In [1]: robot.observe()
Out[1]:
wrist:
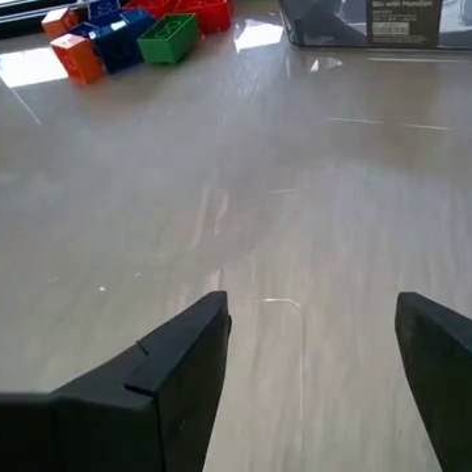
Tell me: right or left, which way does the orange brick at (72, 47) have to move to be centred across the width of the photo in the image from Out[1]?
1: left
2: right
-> 2
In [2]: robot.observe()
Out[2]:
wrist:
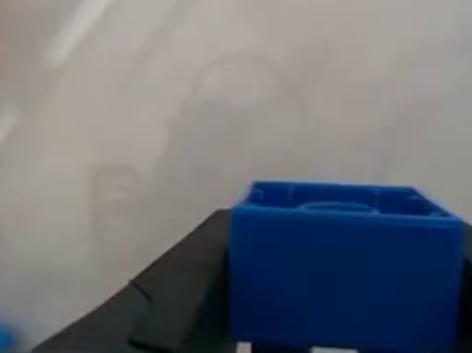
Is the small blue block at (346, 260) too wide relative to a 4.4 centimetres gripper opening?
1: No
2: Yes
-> 1
